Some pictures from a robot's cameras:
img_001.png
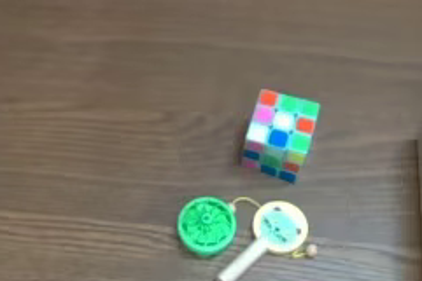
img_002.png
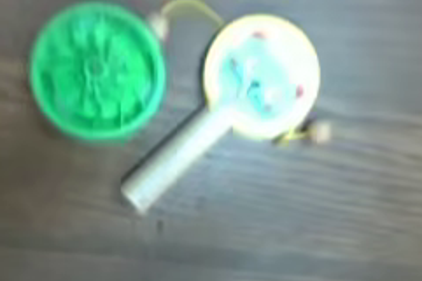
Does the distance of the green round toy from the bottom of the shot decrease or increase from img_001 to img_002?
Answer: increase
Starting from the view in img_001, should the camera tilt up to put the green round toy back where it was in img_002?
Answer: no
